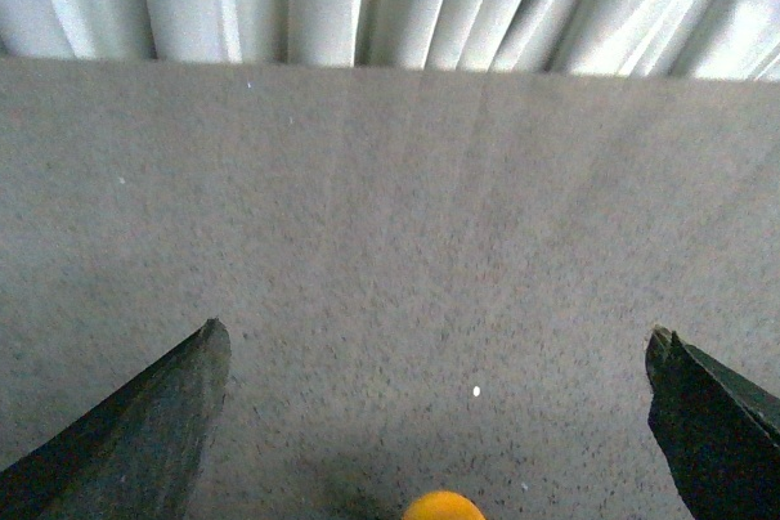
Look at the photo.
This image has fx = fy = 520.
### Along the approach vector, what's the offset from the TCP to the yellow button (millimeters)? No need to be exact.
approx. 46 millimetres

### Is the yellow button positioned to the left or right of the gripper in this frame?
right

